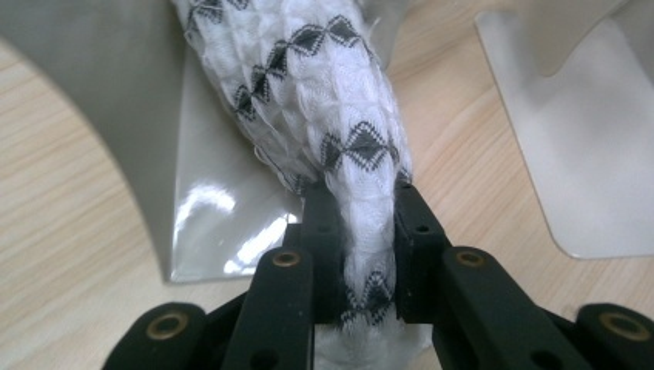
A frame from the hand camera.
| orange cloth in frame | False |
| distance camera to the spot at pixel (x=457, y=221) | 13.0 centimetres |
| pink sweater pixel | Pink sweater not visible |
